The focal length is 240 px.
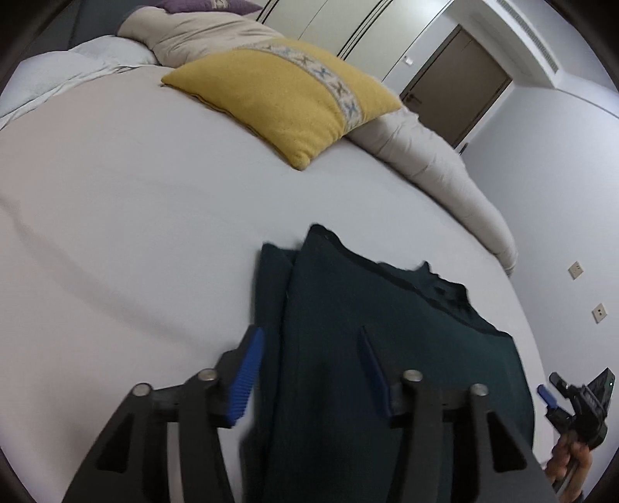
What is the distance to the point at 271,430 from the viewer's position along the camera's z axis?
10.1cm

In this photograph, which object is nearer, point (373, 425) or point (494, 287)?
point (373, 425)

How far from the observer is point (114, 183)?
0.148 metres

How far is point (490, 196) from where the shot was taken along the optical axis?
1.634 metres

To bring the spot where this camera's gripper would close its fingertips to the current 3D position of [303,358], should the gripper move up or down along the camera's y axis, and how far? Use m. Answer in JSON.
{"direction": "down", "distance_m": 0.021}

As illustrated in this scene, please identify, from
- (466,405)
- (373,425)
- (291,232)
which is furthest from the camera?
(291,232)

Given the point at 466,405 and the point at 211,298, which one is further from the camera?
the point at 211,298

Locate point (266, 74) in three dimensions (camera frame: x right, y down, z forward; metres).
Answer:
(-0.077, -0.336, 0.308)

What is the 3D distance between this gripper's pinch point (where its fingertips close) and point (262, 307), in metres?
0.038

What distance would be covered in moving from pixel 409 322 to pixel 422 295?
5.7cm

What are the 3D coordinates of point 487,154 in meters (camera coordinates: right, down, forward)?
(1.858, -1.169, 1.741)

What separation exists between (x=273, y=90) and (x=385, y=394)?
0.419 metres

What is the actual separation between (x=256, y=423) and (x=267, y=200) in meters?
0.205

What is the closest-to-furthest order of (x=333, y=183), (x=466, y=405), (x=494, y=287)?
(x=466, y=405), (x=333, y=183), (x=494, y=287)

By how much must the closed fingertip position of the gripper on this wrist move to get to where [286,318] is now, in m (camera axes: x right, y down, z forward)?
(-0.015, -0.001, 0.017)

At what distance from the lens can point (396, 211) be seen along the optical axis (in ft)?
1.358

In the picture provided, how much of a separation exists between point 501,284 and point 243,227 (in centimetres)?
74.0

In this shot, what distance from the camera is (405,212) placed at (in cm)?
43.5

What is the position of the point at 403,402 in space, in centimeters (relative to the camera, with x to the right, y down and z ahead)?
(3.2, 4.6, 6.6)

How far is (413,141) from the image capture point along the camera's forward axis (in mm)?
548

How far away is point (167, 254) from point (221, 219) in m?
0.061

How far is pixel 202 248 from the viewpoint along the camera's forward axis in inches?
6.42

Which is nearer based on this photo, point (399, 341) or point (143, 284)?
point (143, 284)

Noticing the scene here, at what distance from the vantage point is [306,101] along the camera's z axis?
0.324m

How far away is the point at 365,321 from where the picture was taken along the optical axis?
0.180 m

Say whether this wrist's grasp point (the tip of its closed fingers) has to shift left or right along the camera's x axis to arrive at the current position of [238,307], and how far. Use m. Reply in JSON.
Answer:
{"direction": "left", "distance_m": 0.047}
